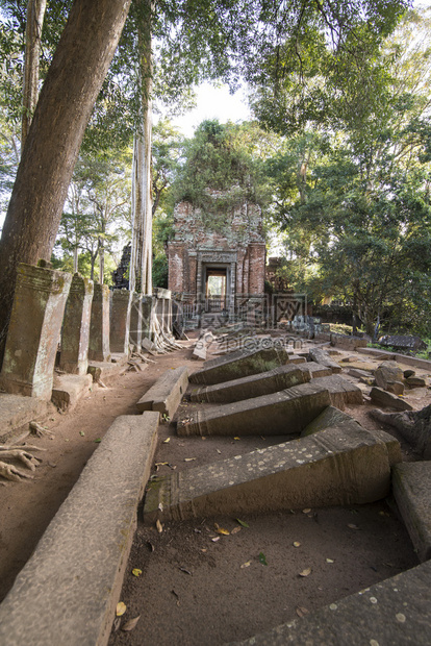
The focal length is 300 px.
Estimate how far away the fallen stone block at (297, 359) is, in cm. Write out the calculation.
Edge pixels: (288, 359), (306, 359)
Physical span ≈ 26.9 cm
Apparent span = 306 − 288 = 18 px
Depth = focal length × physical span ÷ apparent span = 300 × 26.9 ÷ 18 = 448.3 cm
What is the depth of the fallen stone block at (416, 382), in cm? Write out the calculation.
Edge pixels: (404, 382), (425, 381)
Physical span ≈ 28.8 cm
Apparent span = √((425 − 404)² + (382 − 381)²) = 21 px
Depth = focal length × physical span ÷ apparent span = 300 × 28.8 ÷ 21 = 411.4 cm
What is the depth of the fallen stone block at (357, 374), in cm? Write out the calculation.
Edge pixels: (348, 370), (370, 375)
Physical span ≈ 33.5 cm
Apparent span = √((370 − 348)² + (375 − 370)²) = 23 px
Depth = focal length × physical span ÷ apparent span = 300 × 33.5 ÷ 23 = 437.0 cm
